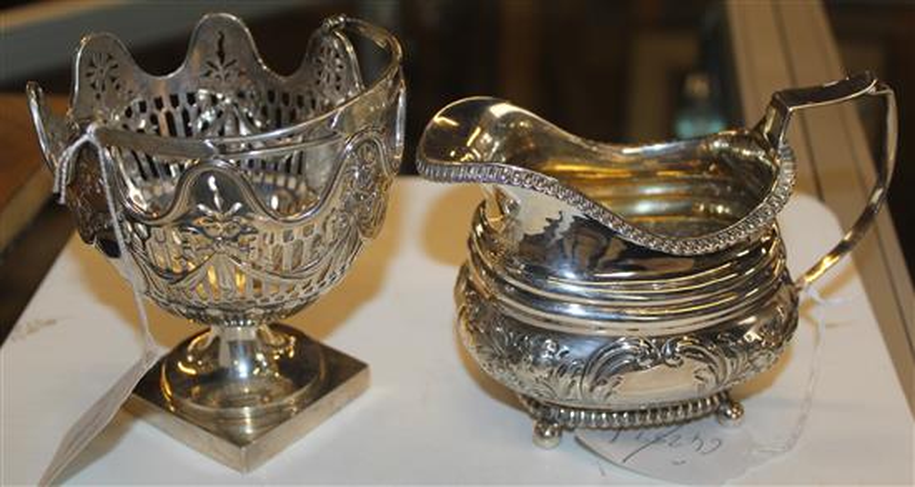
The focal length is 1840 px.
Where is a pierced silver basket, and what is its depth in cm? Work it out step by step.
Pixel: (233, 211)
Opposite edges: (217, 15), (253, 464)
Apparent size = √((253 - 217)² + (464 - 15)²) = 450 px
Physical size ≈ 12.7 cm
Distance = focal length × physical size / apparent size = 1840 × 12.7 / 450 = 51.9 cm
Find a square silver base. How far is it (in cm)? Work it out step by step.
Pixel: (268, 439)
Opposite edges: (133, 414), (366, 388)
Apparent size = √((366 - 133)² + (414 - 388)²) = 234 px
Physical size ≈ 6.7 cm
Distance = focal length × physical size / apparent size = 1840 × 6.7 / 234 = 52.7 cm
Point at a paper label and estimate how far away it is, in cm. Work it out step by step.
Pixel: (98, 416)
Opposite edges: (39, 484), (158, 348)
Apparent size = √((158 - 39)² + (484 - 348)²) = 181 px
Physical size ≈ 5.0 cm
Distance = focal length × physical size / apparent size = 1840 × 5.0 / 181 = 50.8 cm
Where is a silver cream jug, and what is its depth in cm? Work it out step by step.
Pixel: (631, 260)
Opposite edges: (458, 283), (870, 223)
Apparent size = √((870 - 458)² + (283 - 223)²) = 416 px
Physical size ≈ 11.4 cm
Distance = focal length × physical size / apparent size = 1840 × 11.4 / 416 = 50.4 cm
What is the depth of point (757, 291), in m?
0.504
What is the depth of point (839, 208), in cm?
64.7
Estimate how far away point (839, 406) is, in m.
0.535
